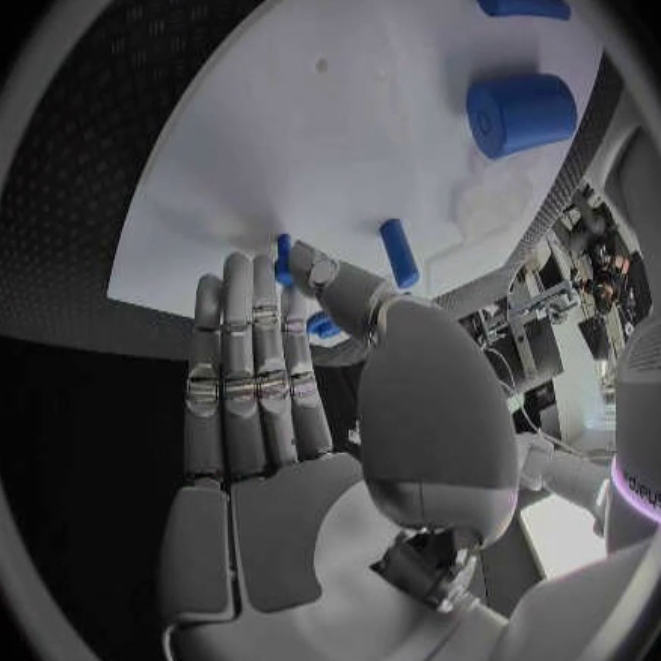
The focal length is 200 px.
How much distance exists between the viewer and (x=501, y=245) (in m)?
0.213

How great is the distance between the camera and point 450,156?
3.85 inches

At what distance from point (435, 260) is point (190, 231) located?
0.235 metres

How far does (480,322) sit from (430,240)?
3.895ft

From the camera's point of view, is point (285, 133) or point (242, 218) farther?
point (242, 218)

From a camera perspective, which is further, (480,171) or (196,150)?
(480,171)

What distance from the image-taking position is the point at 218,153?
68mm

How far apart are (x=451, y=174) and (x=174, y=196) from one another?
17.1 centimetres

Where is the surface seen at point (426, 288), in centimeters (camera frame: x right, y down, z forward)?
(14.6, -5.2, 28.5)

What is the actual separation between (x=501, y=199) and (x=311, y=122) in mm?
183

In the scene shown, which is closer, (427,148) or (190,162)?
(190,162)

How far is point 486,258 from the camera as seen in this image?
0.786 feet

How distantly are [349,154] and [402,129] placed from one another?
30 millimetres

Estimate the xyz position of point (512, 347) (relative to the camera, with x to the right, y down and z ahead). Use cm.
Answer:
(113.5, 7.8, 94.9)

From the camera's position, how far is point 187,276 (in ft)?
0.426

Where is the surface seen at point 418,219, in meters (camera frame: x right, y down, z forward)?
(0.073, -0.074, 0.149)

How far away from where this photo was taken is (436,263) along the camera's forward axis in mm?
217

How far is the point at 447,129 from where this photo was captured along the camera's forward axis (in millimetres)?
82

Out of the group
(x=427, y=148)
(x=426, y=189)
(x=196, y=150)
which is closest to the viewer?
(x=196, y=150)

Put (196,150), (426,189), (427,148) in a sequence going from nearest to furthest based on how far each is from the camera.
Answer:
(196,150), (427,148), (426,189)

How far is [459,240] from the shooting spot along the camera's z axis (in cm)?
19.0

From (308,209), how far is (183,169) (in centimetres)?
7.1

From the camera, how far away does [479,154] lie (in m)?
0.096
